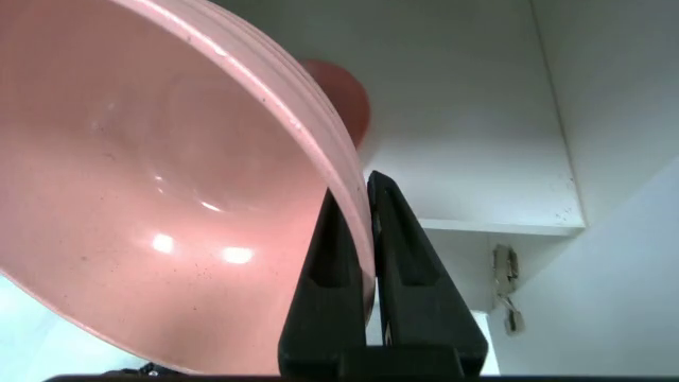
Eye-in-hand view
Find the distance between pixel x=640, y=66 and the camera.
7.6 in.
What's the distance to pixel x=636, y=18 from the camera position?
7.8 in.
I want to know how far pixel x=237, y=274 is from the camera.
6.0 in.
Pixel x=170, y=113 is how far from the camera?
5.3 in.
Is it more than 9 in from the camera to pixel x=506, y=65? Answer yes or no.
Yes.
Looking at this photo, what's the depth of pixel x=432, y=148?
11.5 in.
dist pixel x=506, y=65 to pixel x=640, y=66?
5.2 in.
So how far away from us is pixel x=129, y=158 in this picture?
5.7 in.
